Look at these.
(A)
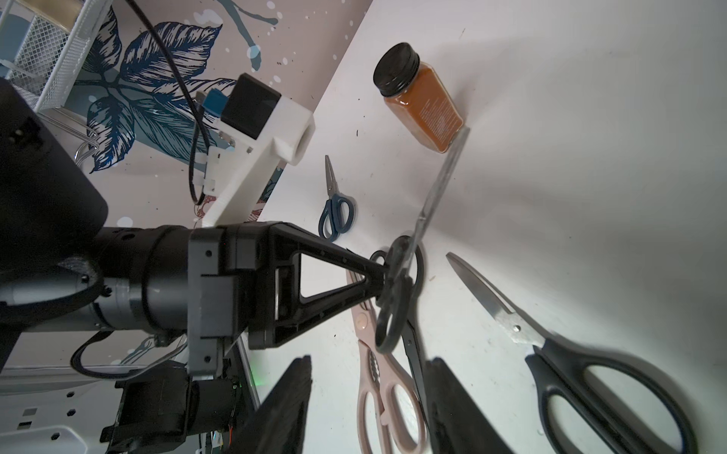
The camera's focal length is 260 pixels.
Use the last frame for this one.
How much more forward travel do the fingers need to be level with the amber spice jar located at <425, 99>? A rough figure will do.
0.20 metres

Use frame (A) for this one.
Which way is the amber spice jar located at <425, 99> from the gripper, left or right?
Right

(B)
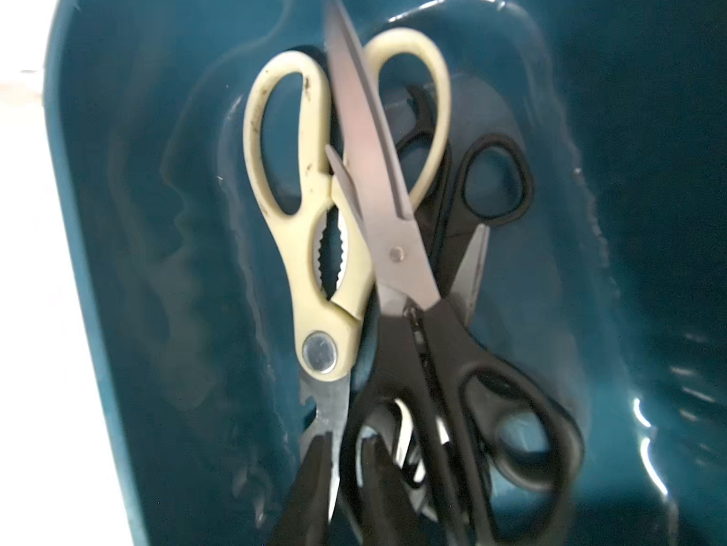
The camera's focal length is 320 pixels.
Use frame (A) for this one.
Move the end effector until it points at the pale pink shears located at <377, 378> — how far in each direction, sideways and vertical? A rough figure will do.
Right by 0.01 metres and down by 0.15 metres

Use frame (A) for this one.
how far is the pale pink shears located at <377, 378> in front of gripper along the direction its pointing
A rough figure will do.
0.10 metres

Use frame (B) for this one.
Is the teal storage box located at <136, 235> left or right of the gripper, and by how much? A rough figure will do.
Left by 0.06 metres

